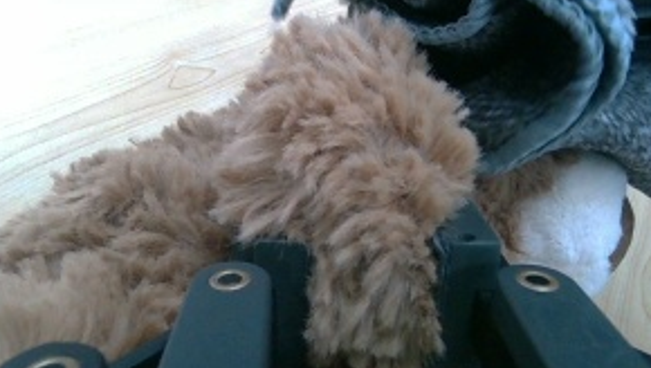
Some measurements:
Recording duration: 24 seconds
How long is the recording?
24 seconds

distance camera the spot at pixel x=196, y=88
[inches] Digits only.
10.5

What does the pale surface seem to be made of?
Light wood

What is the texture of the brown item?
It is covered in soft, shaggy fur.

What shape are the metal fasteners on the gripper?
Round, ring-like

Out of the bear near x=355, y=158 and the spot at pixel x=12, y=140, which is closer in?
bear near x=355, y=158

